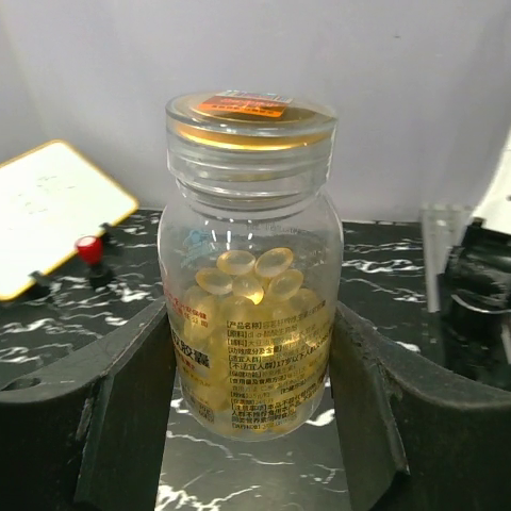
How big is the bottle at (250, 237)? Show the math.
Actual span ≈ 9.4 cm
Edge pixels: (250, 94), (250, 440)
Apparent span = 440 − 94 = 346 px
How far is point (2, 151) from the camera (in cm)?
75.9
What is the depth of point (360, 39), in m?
0.60
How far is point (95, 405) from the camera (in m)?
0.07
